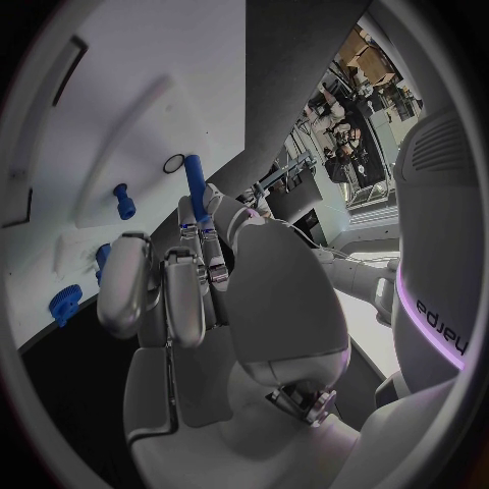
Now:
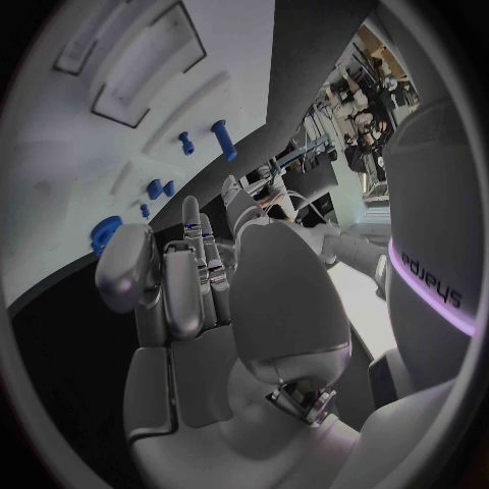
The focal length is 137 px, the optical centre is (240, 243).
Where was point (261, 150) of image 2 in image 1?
[242, 177]
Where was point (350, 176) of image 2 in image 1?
[332, 188]
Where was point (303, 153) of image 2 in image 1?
[285, 172]
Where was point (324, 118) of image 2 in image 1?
[303, 135]
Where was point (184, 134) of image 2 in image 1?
[122, 188]
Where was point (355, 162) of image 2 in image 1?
[335, 173]
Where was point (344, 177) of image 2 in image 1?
[327, 190]
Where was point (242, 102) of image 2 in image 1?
[208, 124]
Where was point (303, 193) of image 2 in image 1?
[287, 214]
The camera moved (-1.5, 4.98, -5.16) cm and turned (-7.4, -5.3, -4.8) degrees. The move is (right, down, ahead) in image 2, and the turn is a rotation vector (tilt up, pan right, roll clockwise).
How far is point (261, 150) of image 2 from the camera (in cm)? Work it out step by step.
Same point in image 1: (242, 177)
Lens distortion: too large to triangulate
Depth ≈ 39.3 cm
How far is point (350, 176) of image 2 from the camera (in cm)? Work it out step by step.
Same point in image 1: (332, 188)
Lens distortion: too large to triangulate
Depth ≈ 236.1 cm
